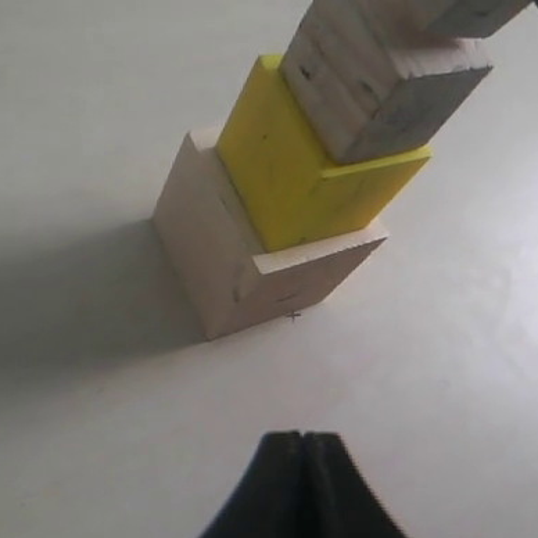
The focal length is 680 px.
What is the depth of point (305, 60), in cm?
26.2
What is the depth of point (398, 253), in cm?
45.1
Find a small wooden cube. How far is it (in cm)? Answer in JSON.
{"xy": [240, 284], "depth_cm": 31.9}
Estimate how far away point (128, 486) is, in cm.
32.0
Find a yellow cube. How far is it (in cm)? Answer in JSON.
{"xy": [301, 197], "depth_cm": 27.7}
